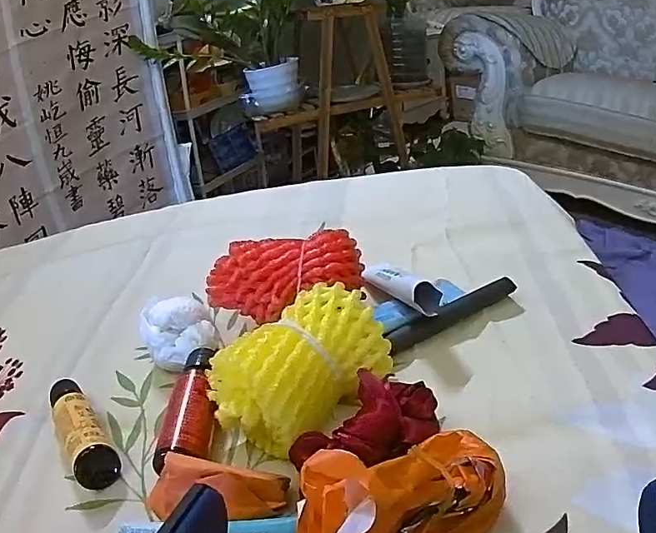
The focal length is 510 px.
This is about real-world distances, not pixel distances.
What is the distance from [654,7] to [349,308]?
2.186 m

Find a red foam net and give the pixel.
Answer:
(283, 271)

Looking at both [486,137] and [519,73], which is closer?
[519,73]

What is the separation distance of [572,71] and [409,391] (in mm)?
2077

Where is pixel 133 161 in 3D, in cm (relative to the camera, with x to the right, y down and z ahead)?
(-47.9, -26.6, 117.3)

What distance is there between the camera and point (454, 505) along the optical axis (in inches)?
5.04

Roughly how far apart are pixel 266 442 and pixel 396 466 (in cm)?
8.2

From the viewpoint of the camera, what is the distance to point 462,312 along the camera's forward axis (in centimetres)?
24.5

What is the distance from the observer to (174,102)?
140.0 centimetres

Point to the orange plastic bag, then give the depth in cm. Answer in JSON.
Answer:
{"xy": [404, 517], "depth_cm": 11.8}

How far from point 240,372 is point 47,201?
3.439 feet

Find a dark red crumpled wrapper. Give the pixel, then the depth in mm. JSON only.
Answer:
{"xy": [383, 421], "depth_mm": 168}

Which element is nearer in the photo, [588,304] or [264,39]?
[588,304]

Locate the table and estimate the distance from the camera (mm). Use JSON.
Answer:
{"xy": [33, 305], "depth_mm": 369}

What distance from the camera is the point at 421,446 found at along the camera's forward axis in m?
0.139

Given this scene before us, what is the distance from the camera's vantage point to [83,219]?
3.636ft

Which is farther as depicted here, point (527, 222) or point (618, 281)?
point (618, 281)

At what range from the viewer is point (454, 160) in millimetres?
1598

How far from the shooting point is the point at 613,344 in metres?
0.221

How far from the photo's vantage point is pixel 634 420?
179 millimetres

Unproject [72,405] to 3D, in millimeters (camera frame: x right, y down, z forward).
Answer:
(-128, 61, 222)

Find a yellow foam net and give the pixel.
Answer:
(296, 363)

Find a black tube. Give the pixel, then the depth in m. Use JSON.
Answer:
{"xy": [458, 309], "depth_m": 0.244}
